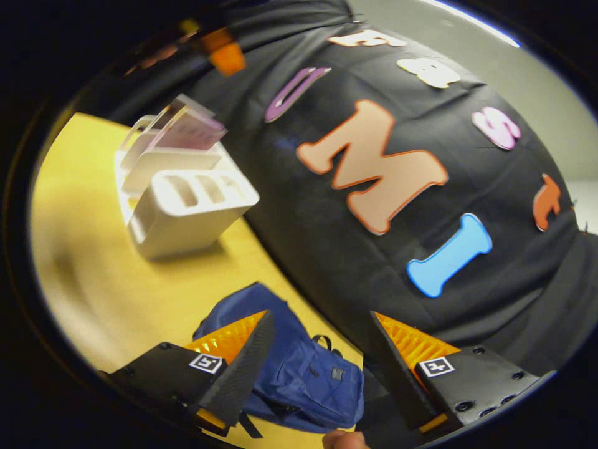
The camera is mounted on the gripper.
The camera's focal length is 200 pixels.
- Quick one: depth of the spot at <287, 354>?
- about 31.6 cm
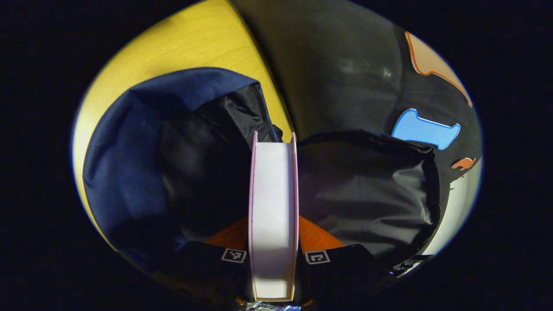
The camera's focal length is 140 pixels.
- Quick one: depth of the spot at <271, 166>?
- about 10.2 cm
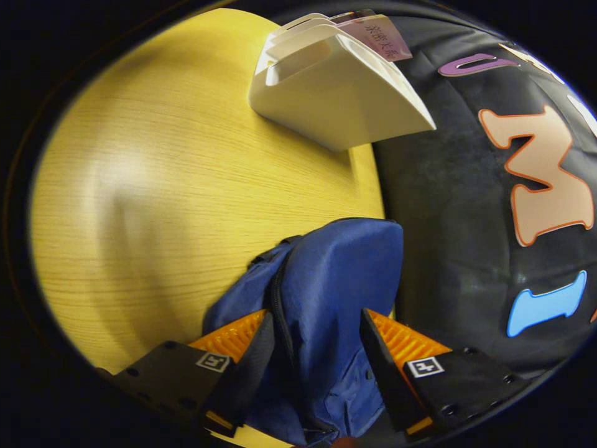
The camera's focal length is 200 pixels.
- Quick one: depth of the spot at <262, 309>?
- about 12.9 cm
